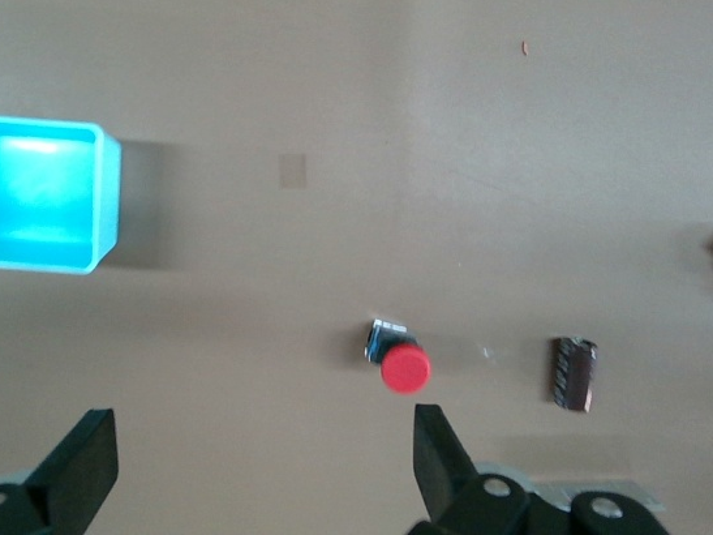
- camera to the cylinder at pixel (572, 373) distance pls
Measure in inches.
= 18.2
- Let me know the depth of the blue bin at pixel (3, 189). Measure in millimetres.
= 438
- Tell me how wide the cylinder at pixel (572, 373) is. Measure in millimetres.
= 38
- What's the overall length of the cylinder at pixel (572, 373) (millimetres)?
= 68
